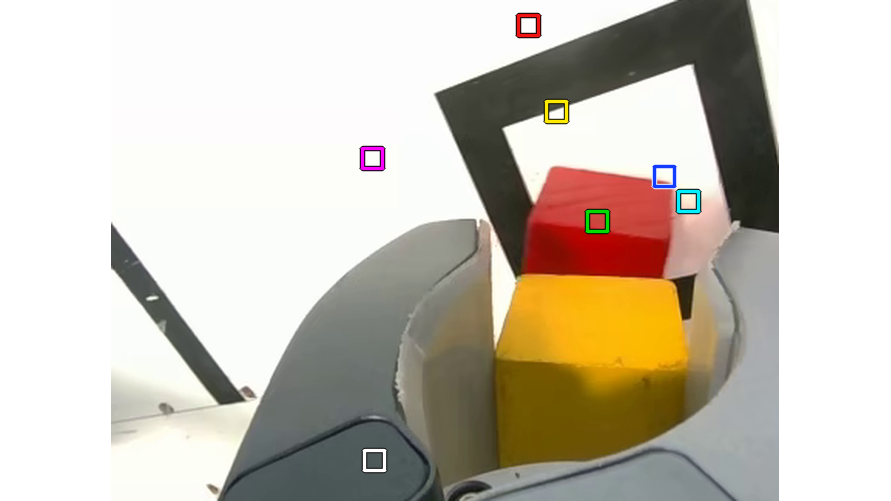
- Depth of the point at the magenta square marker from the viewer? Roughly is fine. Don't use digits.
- Nine inches
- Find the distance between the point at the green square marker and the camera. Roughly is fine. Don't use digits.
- Seven inches
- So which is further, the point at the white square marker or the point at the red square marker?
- The point at the red square marker
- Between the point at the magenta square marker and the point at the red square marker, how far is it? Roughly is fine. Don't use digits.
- Three inches
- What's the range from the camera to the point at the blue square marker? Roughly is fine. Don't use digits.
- Eight inches
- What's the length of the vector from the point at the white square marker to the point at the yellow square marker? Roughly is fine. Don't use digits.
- Six inches
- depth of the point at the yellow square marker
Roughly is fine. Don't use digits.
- Eight inches
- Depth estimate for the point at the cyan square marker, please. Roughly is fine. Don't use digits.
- Eight inches
